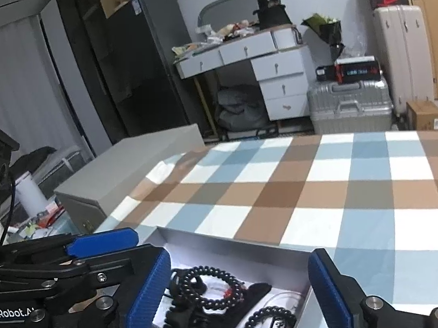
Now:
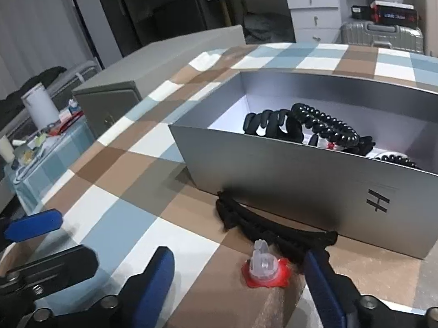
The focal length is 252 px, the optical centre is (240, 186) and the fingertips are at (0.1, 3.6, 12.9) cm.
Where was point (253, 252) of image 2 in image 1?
out of view
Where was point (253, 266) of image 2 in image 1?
out of view
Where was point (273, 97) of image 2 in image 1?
[187, 248]
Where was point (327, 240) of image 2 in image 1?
out of view
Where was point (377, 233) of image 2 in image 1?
out of view
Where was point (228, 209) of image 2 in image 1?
out of view
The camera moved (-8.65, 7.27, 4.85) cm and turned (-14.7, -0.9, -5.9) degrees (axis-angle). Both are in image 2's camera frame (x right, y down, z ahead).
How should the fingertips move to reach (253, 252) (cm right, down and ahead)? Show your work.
In image 1: out of view, so can't triangulate
Depth by eye ≈ 12.8 cm
Right of the camera ≈ 0.7 cm
Down from the camera ≈ 3.5 cm
Offset = (right, down, depth) − fingertips = (0.7, 3.5, 12.8) − (0.1, 3.6, 12.9) = (0.6, -0.1, -0.1) cm
Between the fingers? yes
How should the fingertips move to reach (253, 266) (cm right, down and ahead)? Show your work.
In image 1: out of view, so can't triangulate
Depth by eye ≈ 13.0 cm
Right of the camera ≈ 0.7 cm
Down from the camera ≈ 4.3 cm
Offset = (right, down, depth) − fingertips = (0.7, 4.3, 13.0) − (0.1, 3.6, 12.9) = (0.6, 0.7, 0.1) cm
Between the fingers? yes
